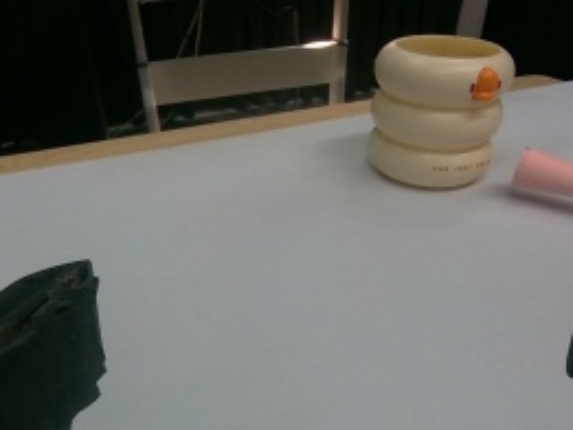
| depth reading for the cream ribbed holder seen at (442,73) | 32.9 cm. |
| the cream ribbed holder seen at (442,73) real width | 9.7 cm. |
